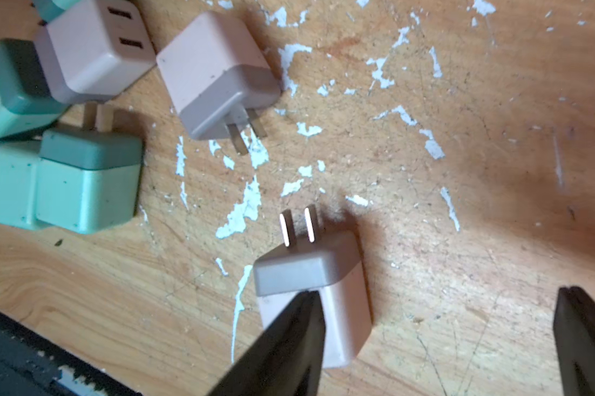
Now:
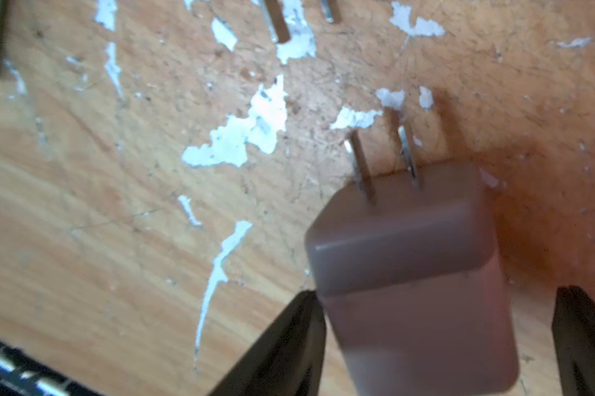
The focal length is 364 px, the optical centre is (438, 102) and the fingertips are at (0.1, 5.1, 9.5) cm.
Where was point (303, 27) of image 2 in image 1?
[261, 147]
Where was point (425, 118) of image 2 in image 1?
[324, 177]
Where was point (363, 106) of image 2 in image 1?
[294, 179]
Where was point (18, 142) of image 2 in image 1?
[143, 249]
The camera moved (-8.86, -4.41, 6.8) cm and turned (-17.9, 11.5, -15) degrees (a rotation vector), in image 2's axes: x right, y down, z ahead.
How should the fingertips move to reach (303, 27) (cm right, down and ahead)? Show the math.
In image 1: (261, 147)
Lens distortion: small
With the camera's turn undone = (261, 147) rotated by (17.9, -11.5, 15) degrees = (161, -36)
Shift in x = 161 − 303 = -142 px
Pixels from centre = 161 − 438 = -277 px
Depth = (focal length × move right − pixels from centre × move ahead) ÷ shift = (364 × (-8.86) − (-277) × 6.8) ÷ (-142) = (-3225.04 − (-1883.6)) ÷ (-142) = -1341.44 ÷ (-142) = 9.4 cm
Right of the camera ≈ -3.5 cm
Down from the camera ≈ -1.8 cm
Offset = (right, down, depth) − fingertips = (-3.5, -1.8, 9.4) − (0.1, 5.1, 9.5) = (-3.6, -6.9, -0.1) cm
Would the fingertips close on that exact spot? no
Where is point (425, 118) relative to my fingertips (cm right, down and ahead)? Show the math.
In image 1: (324, 177)
Lens distortion: small
With the camera's turn undone = (324, 177) rotated by (17.9, -11.5, 15) degrees = (236, 19)
Shift in x = 236 − 425 = -189 px
Pixels from centre = 236 − 438 = -202 px
Depth = (focal length × move right − pixels from centre × move ahead) ÷ shift = (364 × (-8.86) − (-202) × 6.8) ÷ (-189) = (-3225.04 − (-1373.6)) ÷ (-189) = -1851.44 ÷ (-189) = 9.8 cm
Right of the camera = (x − centre x) × depth ÷ focal length = (425 − 438) × 9.8 ÷ 364 = -0.4 cm
Down from the camera = (y − centre y) × depth ÷ focal length = (118 − 102) × 9.8 ÷ 364 = 0.4 cm
Offset = (right, down, depth) − fingertips = (-0.4, 0.4, 9.8) − (0.1, 5.1, 9.5) = (-0.5, -4.7, 0.3) cm
Would the fingertips close on that exact spot? no
